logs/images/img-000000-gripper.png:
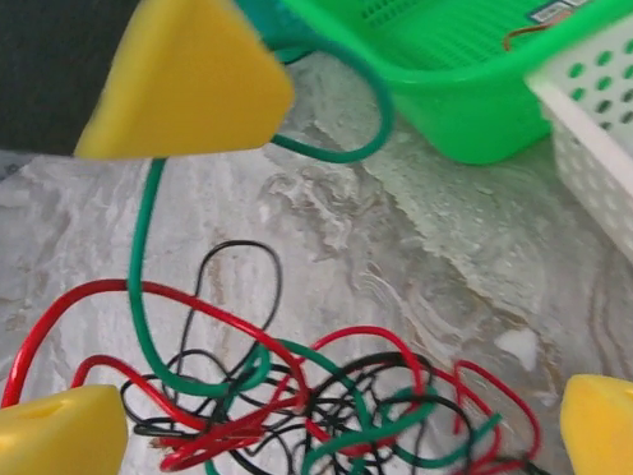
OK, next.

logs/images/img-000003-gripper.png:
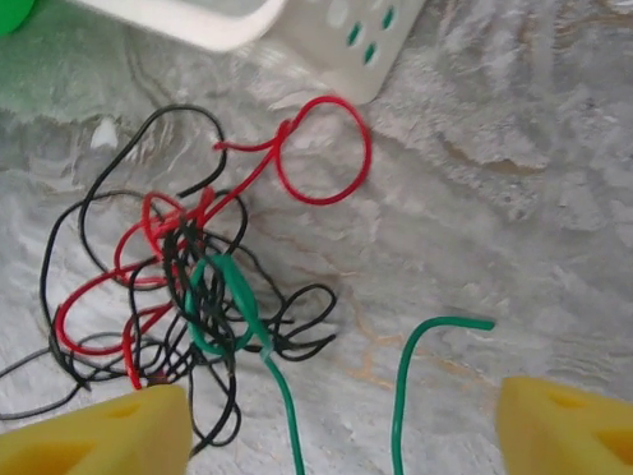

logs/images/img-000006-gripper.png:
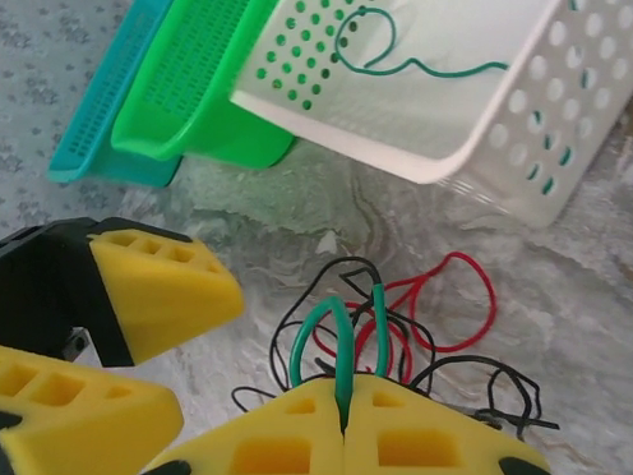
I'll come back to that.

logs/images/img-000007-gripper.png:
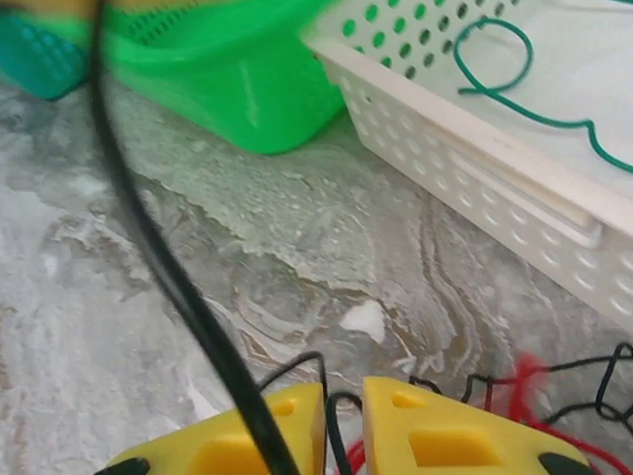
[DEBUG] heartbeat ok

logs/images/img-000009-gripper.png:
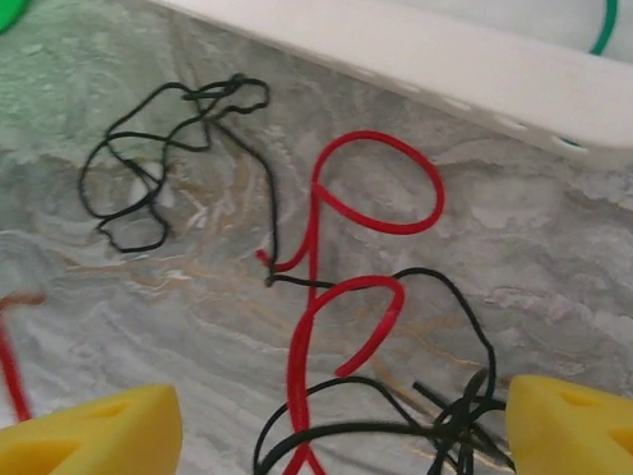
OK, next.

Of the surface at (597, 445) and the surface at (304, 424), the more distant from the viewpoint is the surface at (304, 424).
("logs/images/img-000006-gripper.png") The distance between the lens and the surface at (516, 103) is 17.6 cm.
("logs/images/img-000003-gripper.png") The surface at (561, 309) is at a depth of 15.8 cm.
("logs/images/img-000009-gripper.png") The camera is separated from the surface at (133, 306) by 19.4 cm.
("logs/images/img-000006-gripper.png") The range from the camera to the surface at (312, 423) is 7.5 cm.
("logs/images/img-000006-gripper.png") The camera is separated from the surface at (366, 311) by 28.8 cm.
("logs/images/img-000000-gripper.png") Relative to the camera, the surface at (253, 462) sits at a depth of 25.6 cm.
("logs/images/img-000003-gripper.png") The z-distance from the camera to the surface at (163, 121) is 25.6 cm.
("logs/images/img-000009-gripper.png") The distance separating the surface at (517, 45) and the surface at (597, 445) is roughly 5.4 cm.
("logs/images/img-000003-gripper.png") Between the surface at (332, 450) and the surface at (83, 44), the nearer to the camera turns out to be the surface at (332, 450).
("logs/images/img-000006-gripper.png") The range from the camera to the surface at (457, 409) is 22.8 cm.
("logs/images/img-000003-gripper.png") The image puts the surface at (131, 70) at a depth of 27.3 cm.
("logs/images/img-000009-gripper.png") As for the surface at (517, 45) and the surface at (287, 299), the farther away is the surface at (287, 299).
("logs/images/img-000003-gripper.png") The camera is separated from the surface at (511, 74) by 17.4 cm.
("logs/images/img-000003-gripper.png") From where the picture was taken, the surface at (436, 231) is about 18.0 cm away.
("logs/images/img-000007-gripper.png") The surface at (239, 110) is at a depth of 25.7 cm.
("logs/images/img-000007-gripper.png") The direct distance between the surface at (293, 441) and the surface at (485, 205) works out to 15.6 cm.
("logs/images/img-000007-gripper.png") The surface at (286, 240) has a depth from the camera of 26.2 cm.
